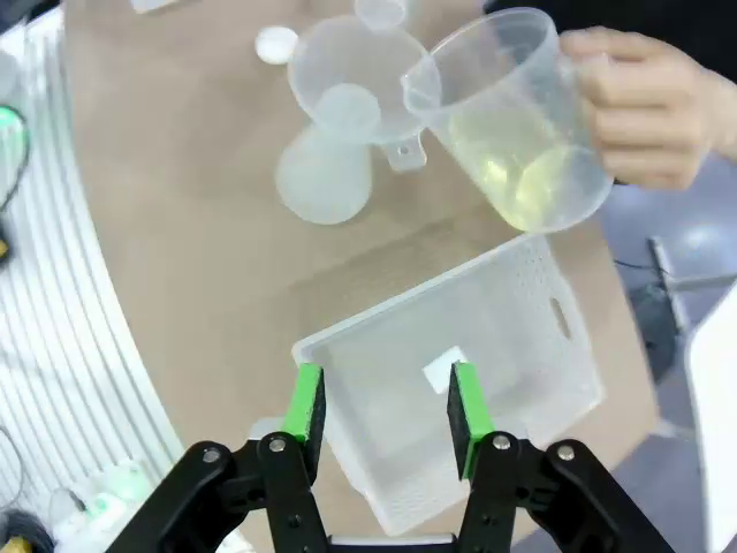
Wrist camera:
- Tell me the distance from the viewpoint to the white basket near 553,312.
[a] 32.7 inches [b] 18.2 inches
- [b]
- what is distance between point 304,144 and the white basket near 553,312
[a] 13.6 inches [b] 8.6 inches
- [a]
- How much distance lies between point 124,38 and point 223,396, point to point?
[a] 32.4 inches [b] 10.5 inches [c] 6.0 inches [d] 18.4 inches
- [d]
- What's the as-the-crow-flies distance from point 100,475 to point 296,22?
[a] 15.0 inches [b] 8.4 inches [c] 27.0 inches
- [c]
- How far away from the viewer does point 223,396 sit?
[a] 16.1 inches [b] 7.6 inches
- [a]
